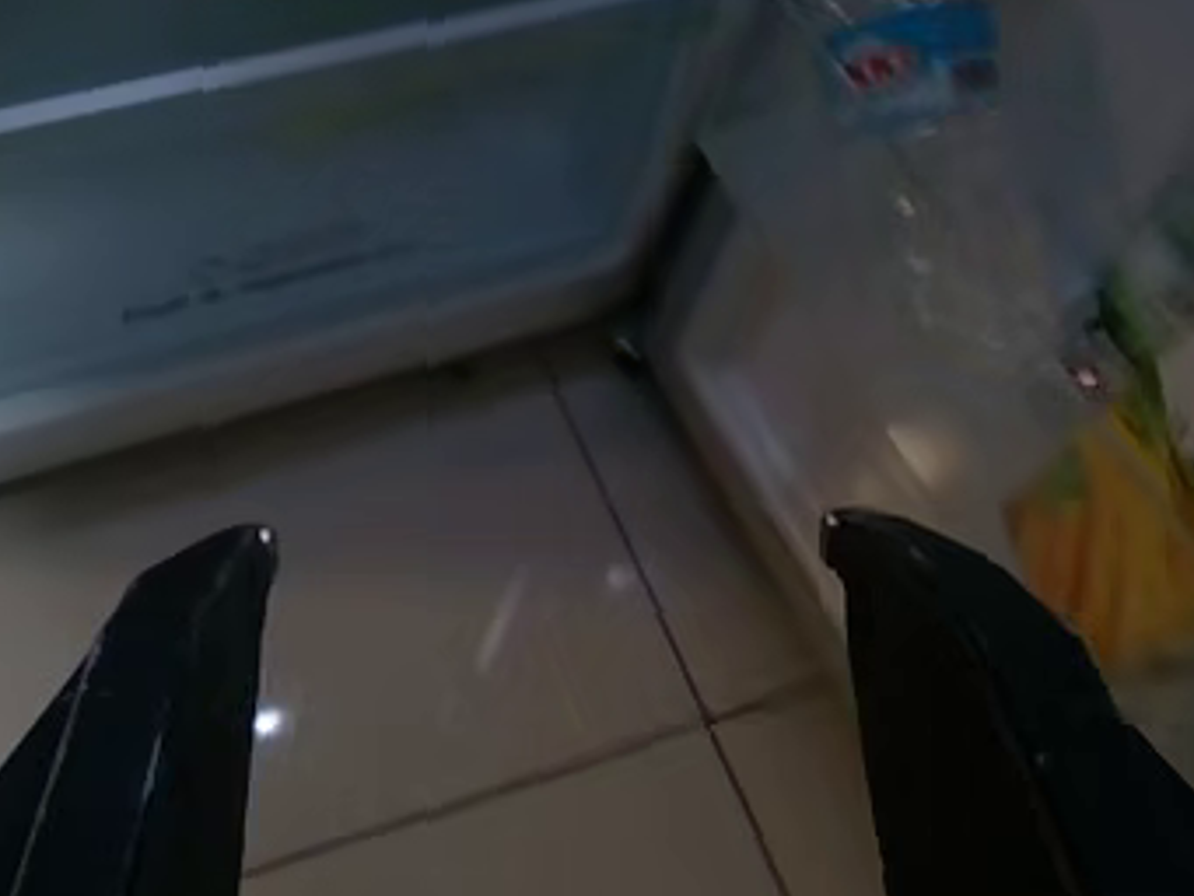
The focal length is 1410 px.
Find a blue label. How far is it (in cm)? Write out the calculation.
Pixel: (922, 61)
Endpoints: (835, 81), (996, 49)
Size in pixels = √((996 - 835)² + (81 - 49)²) = 164 px
Actual size ≈ 4.8 cm
Depth = focal length · actual size / size in pixels = 1410 · 4.8 / 164 = 41.3 cm
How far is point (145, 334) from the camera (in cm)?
66.2
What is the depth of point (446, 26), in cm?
56.6
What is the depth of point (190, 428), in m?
0.749
